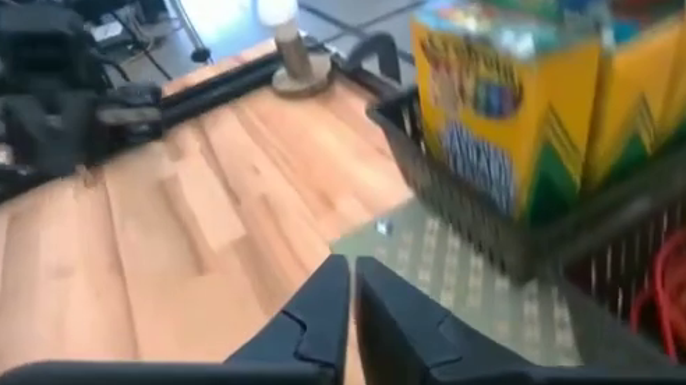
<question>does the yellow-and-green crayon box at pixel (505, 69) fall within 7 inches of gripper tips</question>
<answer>yes</answer>
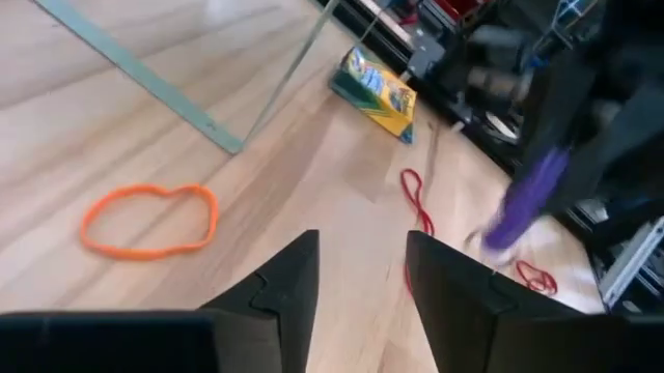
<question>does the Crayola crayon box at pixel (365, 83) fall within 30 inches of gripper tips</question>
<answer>yes</answer>
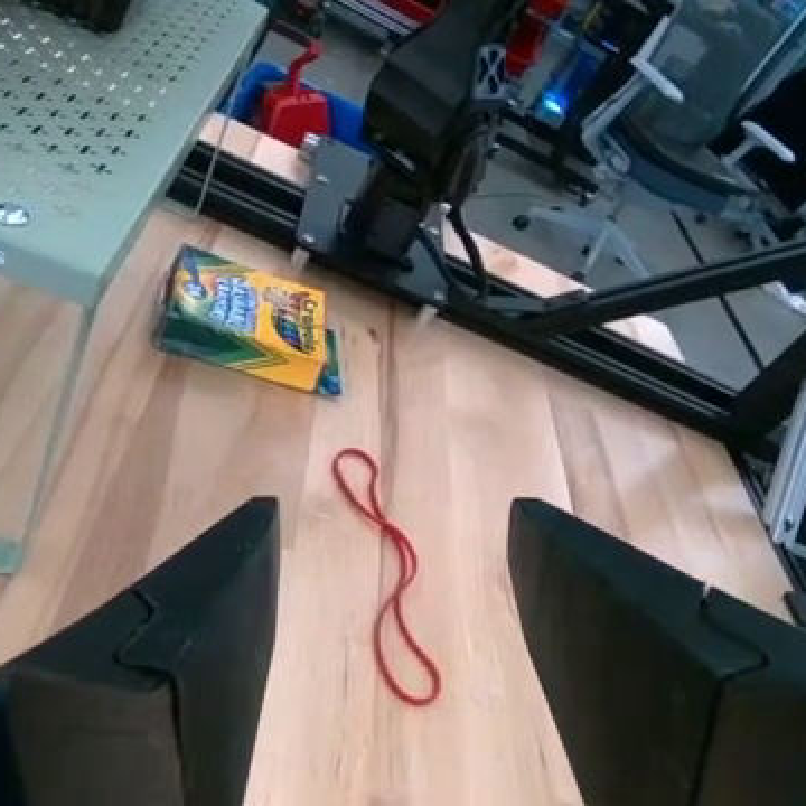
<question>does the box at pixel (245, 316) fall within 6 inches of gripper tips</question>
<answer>no</answer>
